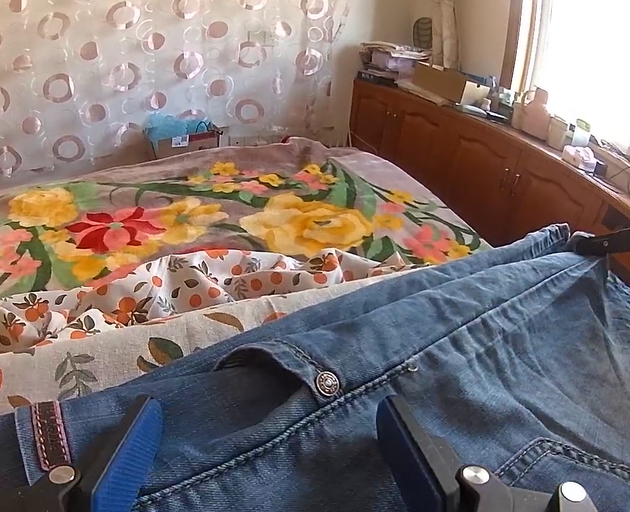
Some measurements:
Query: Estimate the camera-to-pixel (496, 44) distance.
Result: 1460mm.
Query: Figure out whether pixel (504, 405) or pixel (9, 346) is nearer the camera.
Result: Pixel (504, 405).
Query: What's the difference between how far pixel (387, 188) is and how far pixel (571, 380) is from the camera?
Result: 937mm.
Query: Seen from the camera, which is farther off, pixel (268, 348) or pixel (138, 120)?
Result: Pixel (138, 120).
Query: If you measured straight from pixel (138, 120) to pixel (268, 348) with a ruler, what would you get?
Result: 1704mm.
